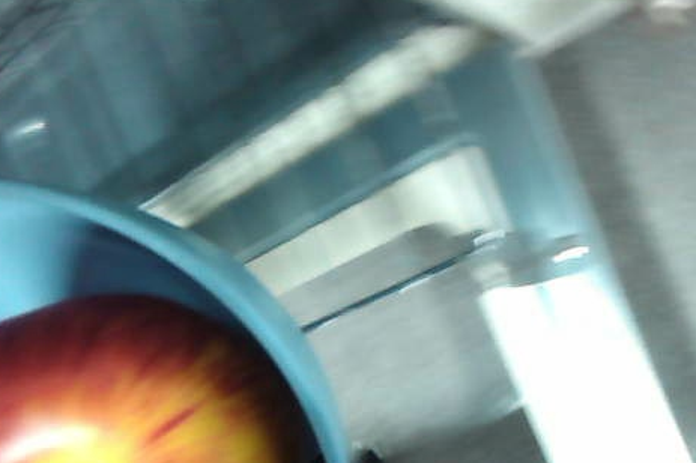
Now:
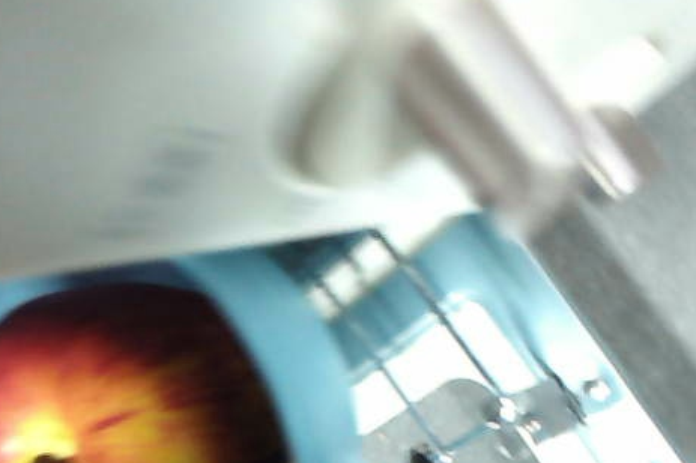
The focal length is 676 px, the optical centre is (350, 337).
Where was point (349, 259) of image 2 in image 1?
[341, 88]
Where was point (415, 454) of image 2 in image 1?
on the gripper
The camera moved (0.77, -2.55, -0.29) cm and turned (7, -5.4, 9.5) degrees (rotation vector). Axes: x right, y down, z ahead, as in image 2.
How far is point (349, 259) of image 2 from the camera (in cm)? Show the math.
Match in image 1: (341, 88)
Lens distortion: small
Corrected for the turn = (341, 88) rotated by (-7, 5.4, -9.5) degrees = (371, 177)
Shift in y = 177 − 259 = -82 px
Pixels from centre = 177 − 337 = -160 px
Depth = (focal length × move down − pixels from centre × move ahead) ÷ shift = (676 × (-2.55) − (-160) × (-0.29)) ÷ (-82) = (-1723.8 − 46.4) ÷ (-82) = -1770.2 ÷ (-82) = 21.6 cm
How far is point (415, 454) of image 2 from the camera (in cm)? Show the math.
Match in image 1: it moves with the camera, so can't triangulate
Depth by eye ≈ 12.9 cm
